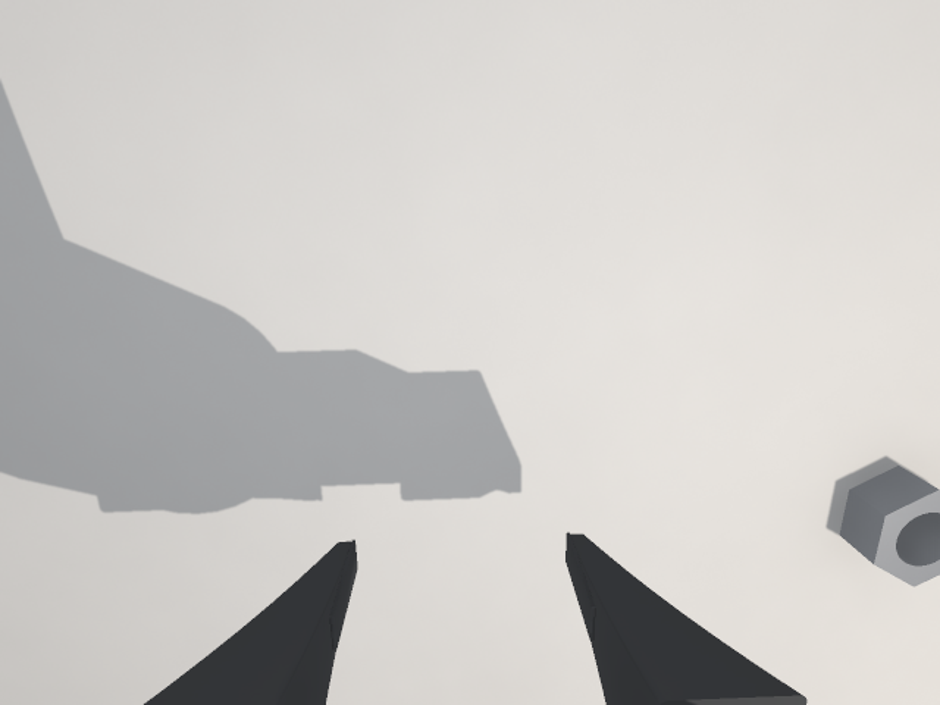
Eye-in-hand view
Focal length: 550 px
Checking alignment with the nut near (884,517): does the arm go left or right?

right

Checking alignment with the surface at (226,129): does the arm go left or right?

left

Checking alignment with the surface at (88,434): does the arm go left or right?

left

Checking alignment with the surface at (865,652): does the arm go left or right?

right

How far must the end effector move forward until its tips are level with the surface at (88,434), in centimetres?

2.8 centimetres

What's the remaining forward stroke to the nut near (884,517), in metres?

0.014 metres

